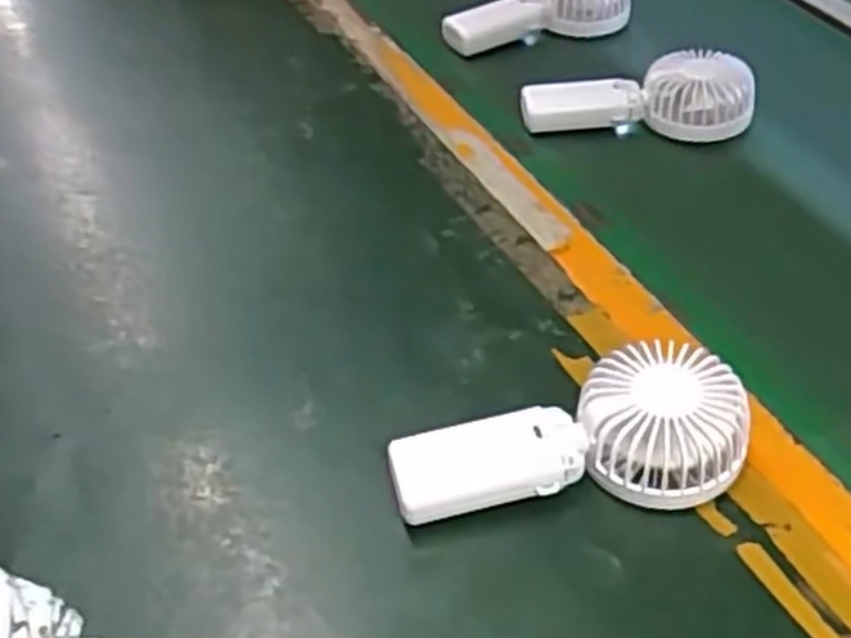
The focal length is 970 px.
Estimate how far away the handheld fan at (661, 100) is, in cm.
78.5
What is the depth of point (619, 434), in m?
0.468
